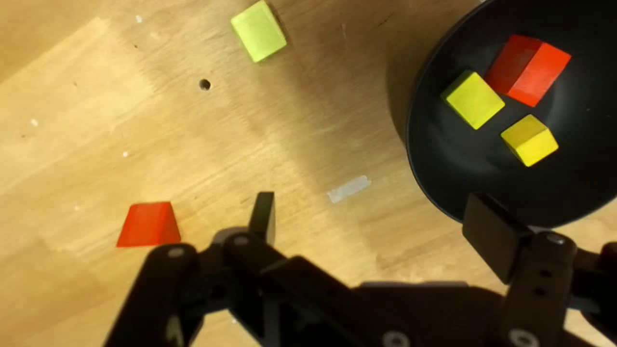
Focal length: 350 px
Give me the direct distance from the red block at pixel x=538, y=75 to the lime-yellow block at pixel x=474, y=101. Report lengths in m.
0.04 m
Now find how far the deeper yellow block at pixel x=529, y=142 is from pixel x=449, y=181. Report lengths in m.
0.07 m
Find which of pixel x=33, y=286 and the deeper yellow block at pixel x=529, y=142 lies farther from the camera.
Pixel x=33, y=286
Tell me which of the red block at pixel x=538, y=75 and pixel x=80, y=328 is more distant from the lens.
Pixel x=80, y=328
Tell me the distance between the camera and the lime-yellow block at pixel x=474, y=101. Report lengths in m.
0.27 m
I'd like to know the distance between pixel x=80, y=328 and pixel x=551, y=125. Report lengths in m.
0.53 m
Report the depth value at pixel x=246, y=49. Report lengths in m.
0.28 m
